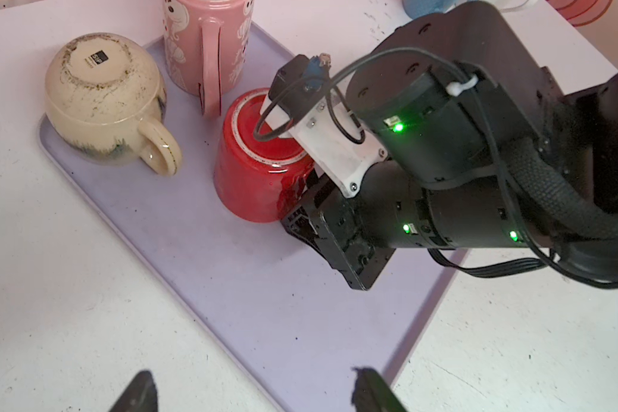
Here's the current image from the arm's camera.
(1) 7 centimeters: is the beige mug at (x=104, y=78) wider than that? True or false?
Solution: True.
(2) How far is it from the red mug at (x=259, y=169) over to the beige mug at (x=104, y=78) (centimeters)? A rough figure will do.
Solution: Around 14 centimeters, point to point.
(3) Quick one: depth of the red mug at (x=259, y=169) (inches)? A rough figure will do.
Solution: Roughly 12 inches.
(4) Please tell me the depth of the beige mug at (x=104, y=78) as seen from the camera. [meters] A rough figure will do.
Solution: The beige mug at (x=104, y=78) sits about 0.32 meters away.
